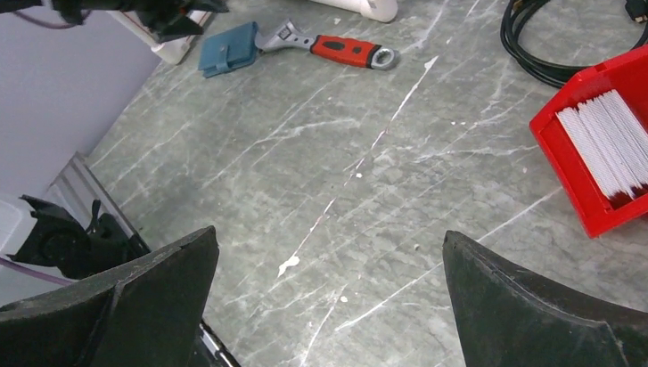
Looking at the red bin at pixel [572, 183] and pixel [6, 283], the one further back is pixel [6, 283].
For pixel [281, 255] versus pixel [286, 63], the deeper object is pixel [286, 63].
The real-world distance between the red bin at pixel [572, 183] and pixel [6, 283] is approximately 84.0 centimetres.
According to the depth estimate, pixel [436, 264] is 37.7 centimetres from the camera.
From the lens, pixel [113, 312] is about 8.5 centimetres away.
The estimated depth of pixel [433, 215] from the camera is 39.7 centimetres.
